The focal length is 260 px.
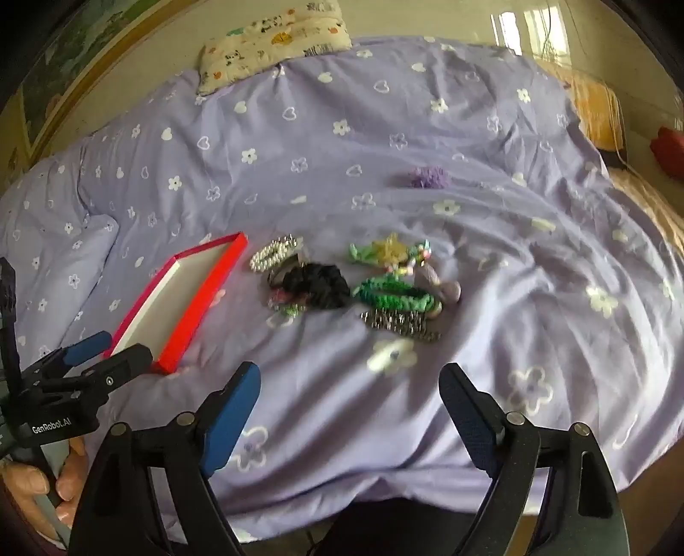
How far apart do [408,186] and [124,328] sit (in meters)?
0.612

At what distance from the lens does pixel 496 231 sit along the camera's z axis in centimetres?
33.3

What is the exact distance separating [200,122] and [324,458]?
0.776m

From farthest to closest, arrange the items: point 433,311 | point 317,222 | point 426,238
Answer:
point 317,222, point 426,238, point 433,311

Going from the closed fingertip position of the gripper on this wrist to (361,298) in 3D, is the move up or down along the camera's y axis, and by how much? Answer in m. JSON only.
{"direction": "up", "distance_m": 0.032}

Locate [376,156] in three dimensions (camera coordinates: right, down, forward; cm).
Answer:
(7.1, -33.1, 57.2)

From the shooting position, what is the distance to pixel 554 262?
0.854 feet

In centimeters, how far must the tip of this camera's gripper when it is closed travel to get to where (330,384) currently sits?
8.1

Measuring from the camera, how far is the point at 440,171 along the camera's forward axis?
53.0 centimetres

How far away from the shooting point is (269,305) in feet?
1.013

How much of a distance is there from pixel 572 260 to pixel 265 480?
41.4 cm

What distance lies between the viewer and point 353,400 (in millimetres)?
189

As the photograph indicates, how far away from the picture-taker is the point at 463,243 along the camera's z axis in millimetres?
321

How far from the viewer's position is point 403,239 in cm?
36.0

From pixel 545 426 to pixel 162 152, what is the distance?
93.2 centimetres

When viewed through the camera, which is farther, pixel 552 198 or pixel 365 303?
pixel 552 198

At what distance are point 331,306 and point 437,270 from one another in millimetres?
131

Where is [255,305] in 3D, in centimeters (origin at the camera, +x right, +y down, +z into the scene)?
(-11.5, 1.4, 31.8)

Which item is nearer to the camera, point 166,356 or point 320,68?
point 166,356

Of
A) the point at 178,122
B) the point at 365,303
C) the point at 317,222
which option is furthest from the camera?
the point at 178,122

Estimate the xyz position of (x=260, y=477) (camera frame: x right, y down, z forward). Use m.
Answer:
(-0.065, 0.136, 0.153)

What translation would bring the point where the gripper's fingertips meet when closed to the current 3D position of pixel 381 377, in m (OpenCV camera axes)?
(0.026, 0.029, 0.071)

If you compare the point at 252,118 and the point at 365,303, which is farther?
the point at 252,118

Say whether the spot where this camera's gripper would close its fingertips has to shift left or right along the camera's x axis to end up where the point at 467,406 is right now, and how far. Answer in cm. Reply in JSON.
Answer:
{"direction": "right", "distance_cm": 4.3}

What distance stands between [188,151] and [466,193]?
0.702m

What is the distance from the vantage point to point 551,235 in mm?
300

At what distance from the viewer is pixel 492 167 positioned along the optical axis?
0.506m
